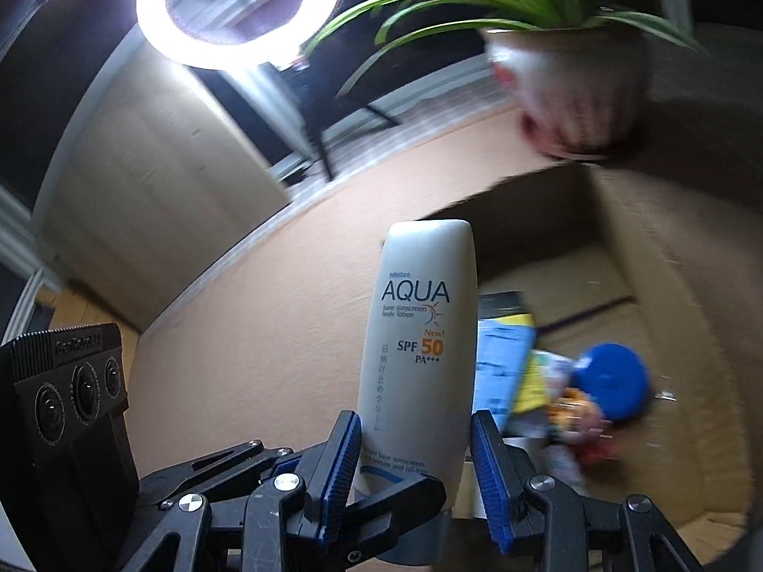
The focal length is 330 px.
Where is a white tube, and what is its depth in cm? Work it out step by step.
Location: (416, 388)
Opposite edges: (359, 385), (472, 396)
Size in the image = sqrt((472 - 359)^2 + (396 - 385)^2) = 114 px
Physical size: about 4.3 cm
Depth = focal length * physical size / size in the image = 330 * 4.3 / 114 = 12.4 cm
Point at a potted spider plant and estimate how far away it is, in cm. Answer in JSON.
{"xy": [556, 73], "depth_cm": 18.8}
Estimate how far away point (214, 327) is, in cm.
44.8
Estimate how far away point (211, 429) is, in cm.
36.0
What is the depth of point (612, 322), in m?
0.21
